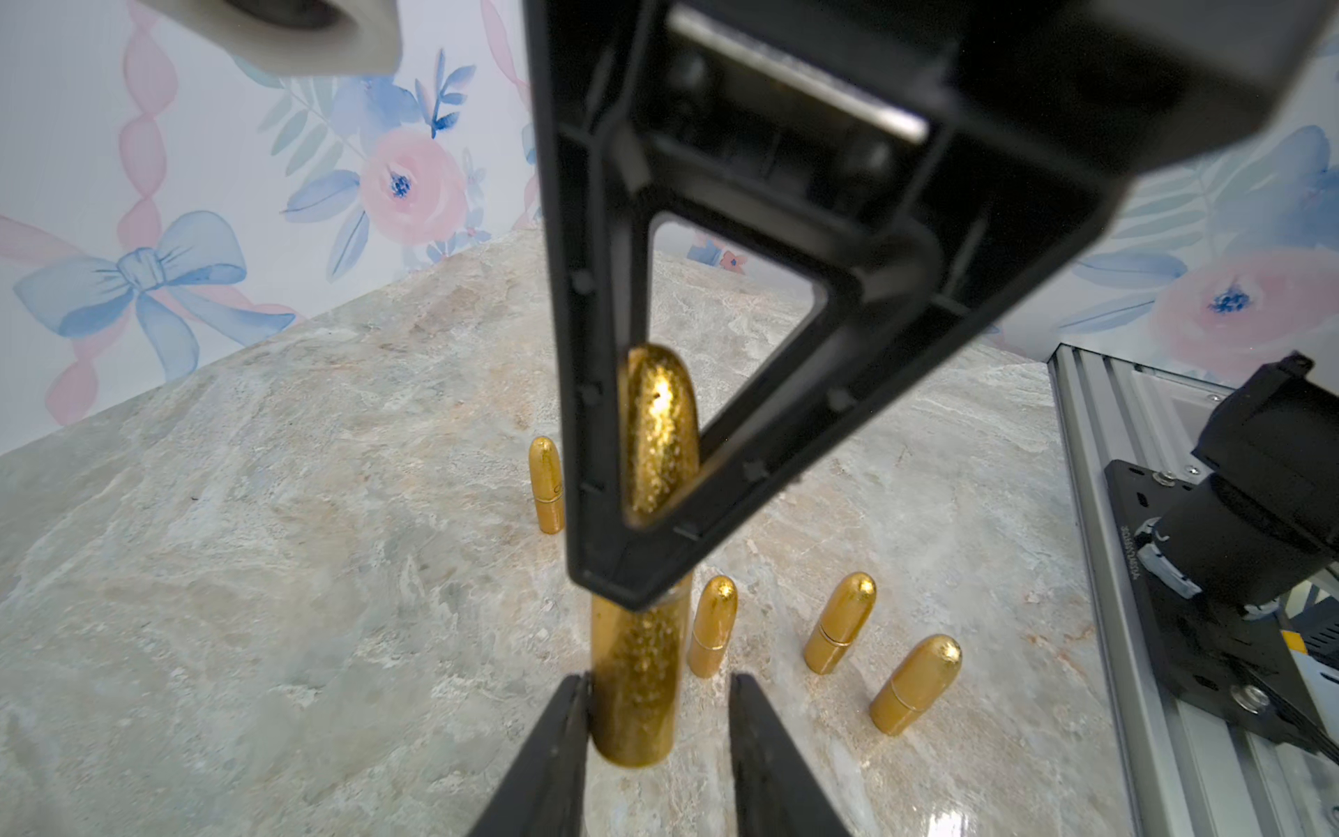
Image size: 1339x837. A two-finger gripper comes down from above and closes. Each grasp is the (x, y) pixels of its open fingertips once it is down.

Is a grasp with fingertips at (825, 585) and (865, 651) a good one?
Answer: Yes

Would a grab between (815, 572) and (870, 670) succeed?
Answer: Yes

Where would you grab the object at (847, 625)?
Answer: [[794, 642], [884, 596]]

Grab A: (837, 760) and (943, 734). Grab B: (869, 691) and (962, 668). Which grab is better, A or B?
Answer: B

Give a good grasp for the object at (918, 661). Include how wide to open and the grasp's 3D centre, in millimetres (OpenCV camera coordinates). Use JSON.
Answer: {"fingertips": [[894, 621], [946, 751]], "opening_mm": 55, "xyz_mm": [122, 114, 223]}

